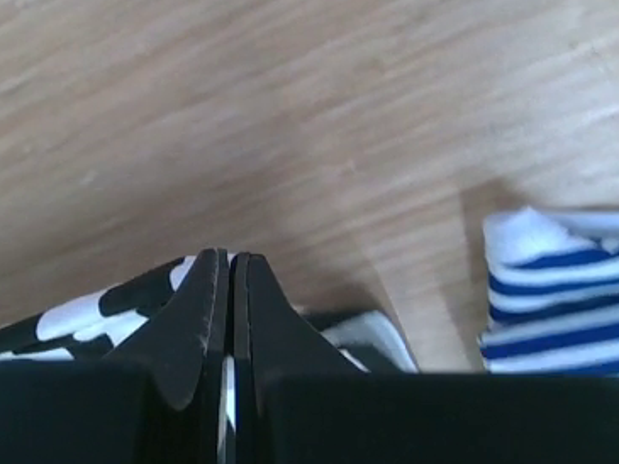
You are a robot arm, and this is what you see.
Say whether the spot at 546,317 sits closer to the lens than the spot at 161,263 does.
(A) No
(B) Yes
B
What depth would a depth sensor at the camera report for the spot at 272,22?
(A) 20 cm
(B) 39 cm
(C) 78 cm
A
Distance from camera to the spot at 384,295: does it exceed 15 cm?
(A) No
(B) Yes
B
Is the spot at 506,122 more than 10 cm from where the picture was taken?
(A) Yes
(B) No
A
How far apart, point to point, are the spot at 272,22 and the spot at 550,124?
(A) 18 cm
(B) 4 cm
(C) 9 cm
C
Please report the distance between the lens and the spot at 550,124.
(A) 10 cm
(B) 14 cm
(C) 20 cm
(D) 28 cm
C
